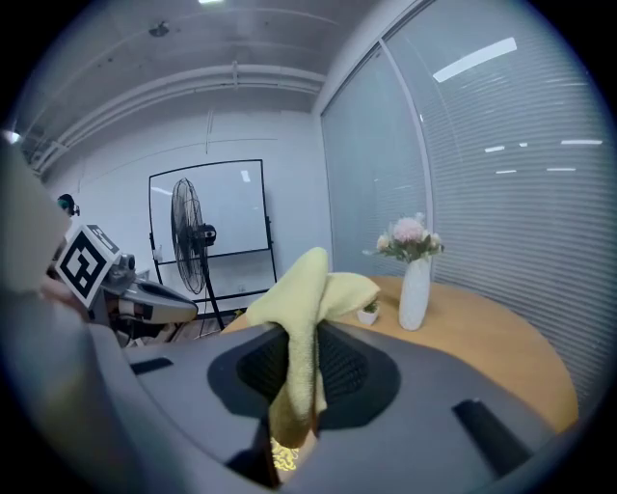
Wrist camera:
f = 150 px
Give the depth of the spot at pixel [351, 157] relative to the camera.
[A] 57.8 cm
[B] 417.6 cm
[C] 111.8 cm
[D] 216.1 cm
[C]

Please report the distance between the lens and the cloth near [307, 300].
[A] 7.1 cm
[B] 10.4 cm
[B]

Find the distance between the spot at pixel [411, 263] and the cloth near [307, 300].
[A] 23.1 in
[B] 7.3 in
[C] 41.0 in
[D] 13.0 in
[D]

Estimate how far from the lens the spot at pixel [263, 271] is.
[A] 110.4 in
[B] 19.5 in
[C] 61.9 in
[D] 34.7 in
[C]

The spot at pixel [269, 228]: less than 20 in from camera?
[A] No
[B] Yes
[A]

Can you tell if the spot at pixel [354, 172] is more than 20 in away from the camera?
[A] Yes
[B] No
[A]

